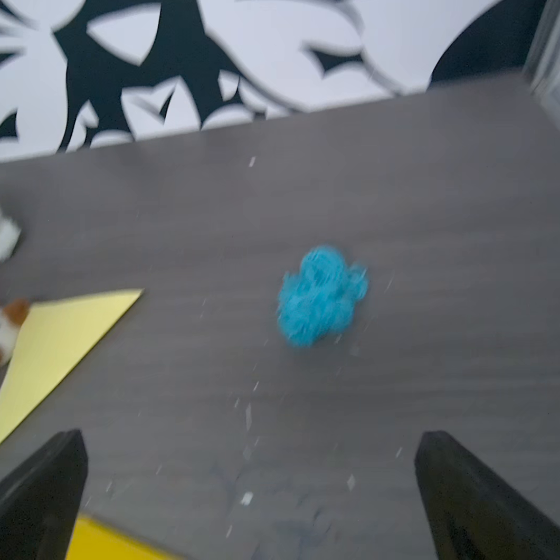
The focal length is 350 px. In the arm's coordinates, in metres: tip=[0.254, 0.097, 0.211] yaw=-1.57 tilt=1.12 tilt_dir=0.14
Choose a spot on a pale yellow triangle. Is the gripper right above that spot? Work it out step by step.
Pale yellow triangle: pixel (63, 328)
Spot straight below the gripper: (338, 500)
Offset right in the image ≈ -0.278 m
Offset up in the image ≈ 0.145 m
Image right, in the arm's axes = (cos(yaw), sin(yaw)) = (cos(-1.57), sin(-1.57)) = (0.001, -1.000)
Image up, in the arm's axes = (-sin(yaw), cos(yaw)) = (1.000, 0.001)
Move = offset right * image right + offset up * image up = -0.278 * (0.001, -1.000) + 0.145 * (1.000, 0.001) = (0.145, 0.278) m
Target = tip + move = (0.254, 0.097) + (0.145, 0.278) = (0.399, 0.375) m
Distance to move = sqrt(0.145^2 + 0.278^2) = 0.314 m
Lined up (within 0.02 m)? 0.314 >= 0.02, so no
